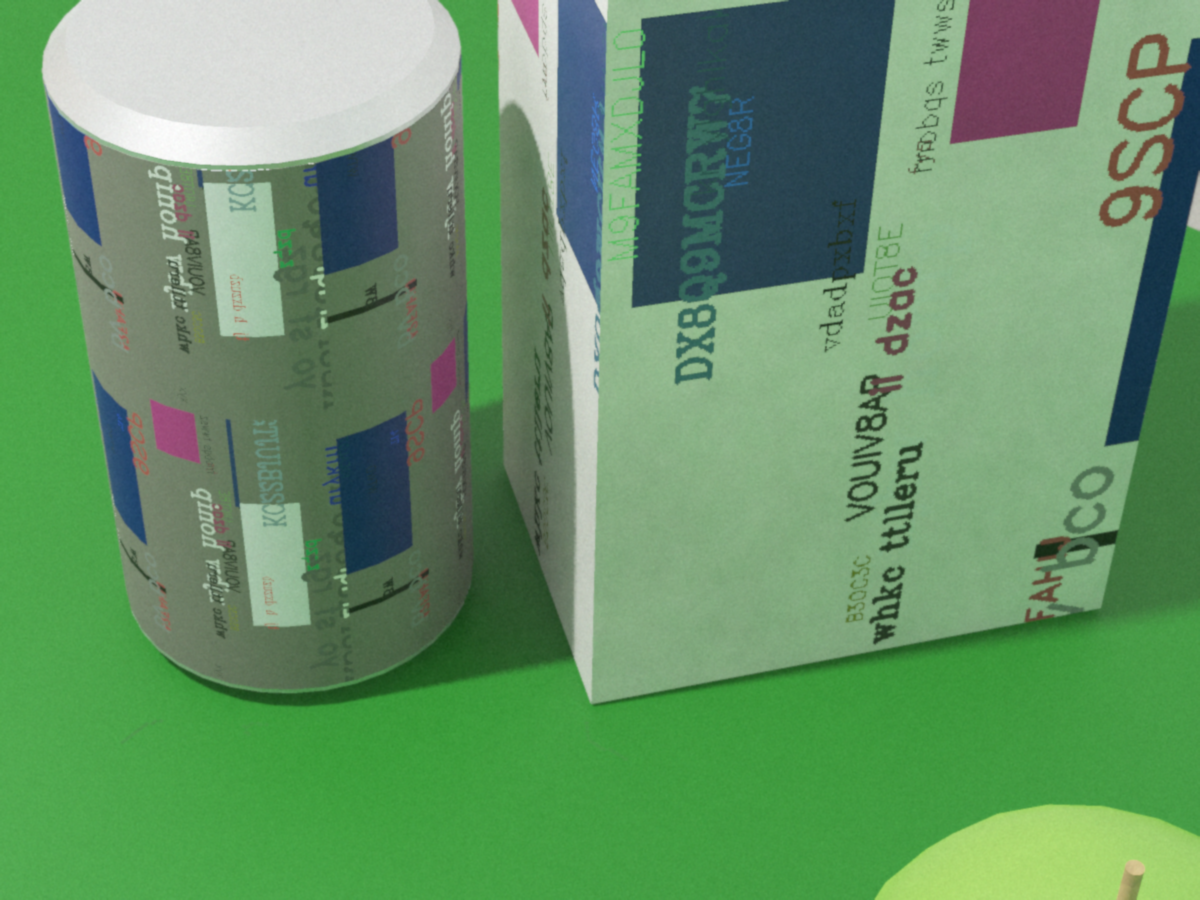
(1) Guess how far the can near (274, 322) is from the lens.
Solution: 0.359 meters.
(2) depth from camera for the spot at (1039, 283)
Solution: 0.380 meters.
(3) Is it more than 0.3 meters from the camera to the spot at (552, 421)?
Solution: Yes.
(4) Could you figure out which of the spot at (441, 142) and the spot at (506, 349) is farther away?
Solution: The spot at (506, 349).
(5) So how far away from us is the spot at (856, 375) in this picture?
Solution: 0.383 meters.
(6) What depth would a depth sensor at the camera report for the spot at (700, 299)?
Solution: 0.363 meters.
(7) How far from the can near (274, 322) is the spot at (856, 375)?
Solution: 0.097 meters.
